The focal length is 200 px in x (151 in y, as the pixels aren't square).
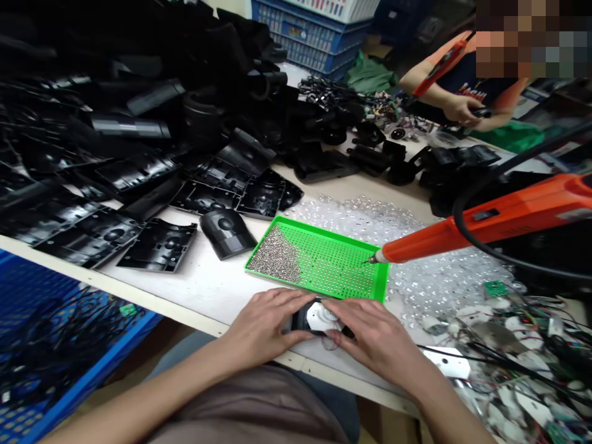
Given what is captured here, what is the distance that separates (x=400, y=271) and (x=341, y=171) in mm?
339

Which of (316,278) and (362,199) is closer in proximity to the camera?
(316,278)

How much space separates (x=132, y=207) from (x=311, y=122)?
500mm

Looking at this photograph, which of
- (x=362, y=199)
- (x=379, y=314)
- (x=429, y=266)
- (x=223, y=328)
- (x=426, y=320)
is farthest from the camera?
(x=362, y=199)

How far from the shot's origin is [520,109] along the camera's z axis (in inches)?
94.04

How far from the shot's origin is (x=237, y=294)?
32.1 centimetres

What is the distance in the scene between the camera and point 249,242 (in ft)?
1.153

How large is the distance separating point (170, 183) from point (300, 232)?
0.870 feet

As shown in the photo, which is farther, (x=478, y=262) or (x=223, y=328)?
(x=478, y=262)

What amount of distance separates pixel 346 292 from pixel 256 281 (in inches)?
6.37

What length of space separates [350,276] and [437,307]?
188mm

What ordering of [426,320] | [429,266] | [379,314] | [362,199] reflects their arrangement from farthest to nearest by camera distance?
[362,199] → [429,266] → [426,320] → [379,314]

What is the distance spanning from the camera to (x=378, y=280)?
1.196 ft

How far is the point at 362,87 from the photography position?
1737 mm

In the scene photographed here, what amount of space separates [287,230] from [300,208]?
0.078 m

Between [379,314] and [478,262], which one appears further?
[478,262]

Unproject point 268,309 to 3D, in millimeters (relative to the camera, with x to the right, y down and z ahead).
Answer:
(-37, 155, 260)

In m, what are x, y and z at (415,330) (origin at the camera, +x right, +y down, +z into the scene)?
(0.215, 0.259, 0.342)

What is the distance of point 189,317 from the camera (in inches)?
11.17

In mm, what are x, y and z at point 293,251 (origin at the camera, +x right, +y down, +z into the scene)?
(-4, 73, 370)

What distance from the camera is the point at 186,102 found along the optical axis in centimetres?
34.9

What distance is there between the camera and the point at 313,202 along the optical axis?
1.476 ft

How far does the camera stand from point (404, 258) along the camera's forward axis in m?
0.206
